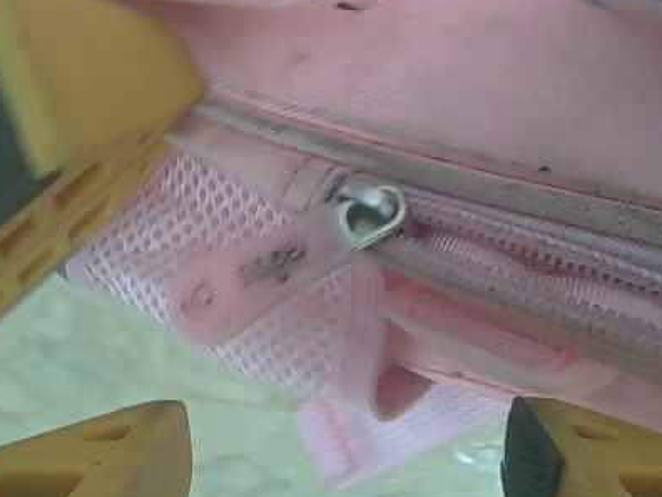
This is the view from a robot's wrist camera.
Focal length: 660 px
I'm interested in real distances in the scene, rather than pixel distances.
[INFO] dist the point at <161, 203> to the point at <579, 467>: 0.091 metres
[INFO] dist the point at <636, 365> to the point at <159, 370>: 0.180 metres
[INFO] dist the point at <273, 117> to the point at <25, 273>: 0.051 metres
